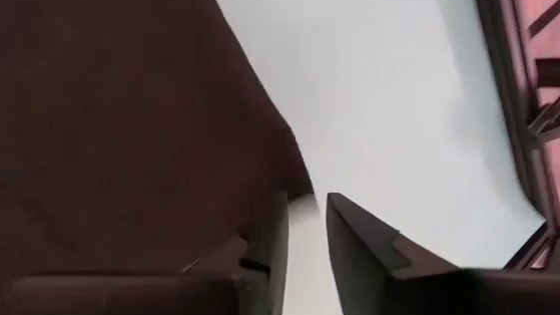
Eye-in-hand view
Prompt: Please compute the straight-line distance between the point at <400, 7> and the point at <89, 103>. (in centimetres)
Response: Approximately 17.3 cm

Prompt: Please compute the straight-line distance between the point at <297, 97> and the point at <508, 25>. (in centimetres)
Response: Approximately 15.9 cm

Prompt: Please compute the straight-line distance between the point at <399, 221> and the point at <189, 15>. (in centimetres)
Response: Approximately 18.1 cm

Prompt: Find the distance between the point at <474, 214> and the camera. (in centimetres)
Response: Approximately 25.7 cm

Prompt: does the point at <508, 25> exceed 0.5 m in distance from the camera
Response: No

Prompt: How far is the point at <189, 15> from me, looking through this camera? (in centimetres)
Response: Approximately 13.9 cm

